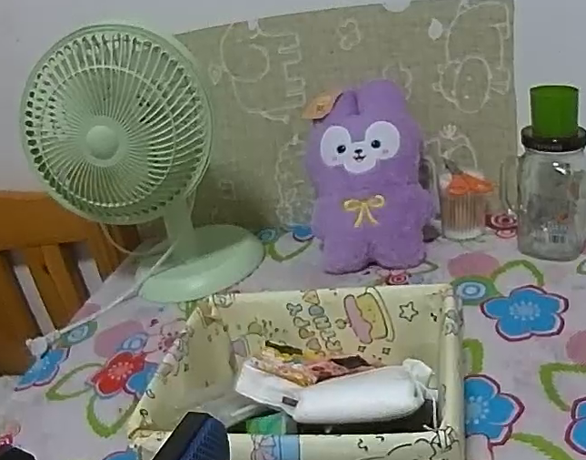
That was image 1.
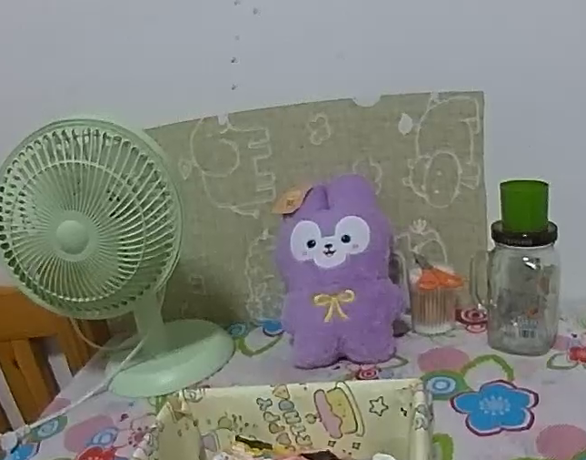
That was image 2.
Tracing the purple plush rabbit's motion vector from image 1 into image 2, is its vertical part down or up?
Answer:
Down
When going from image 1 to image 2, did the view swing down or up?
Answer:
Up
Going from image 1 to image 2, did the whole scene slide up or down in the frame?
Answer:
Down
